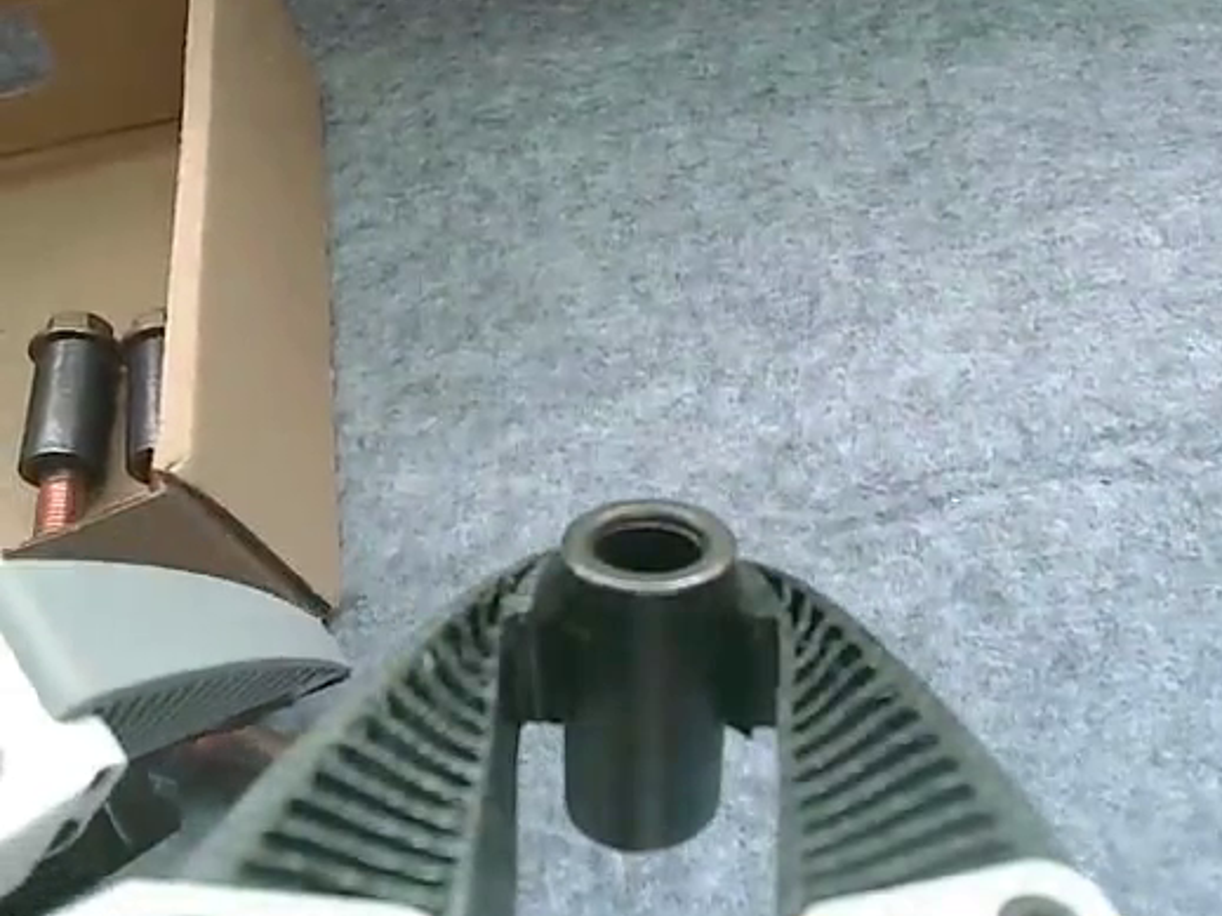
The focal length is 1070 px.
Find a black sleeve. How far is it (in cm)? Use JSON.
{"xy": [641, 691], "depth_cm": 11.0}
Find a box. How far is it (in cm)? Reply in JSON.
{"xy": [224, 246], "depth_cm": 22.1}
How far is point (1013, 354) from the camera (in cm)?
25.4
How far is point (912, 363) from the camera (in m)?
0.255
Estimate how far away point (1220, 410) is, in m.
0.240
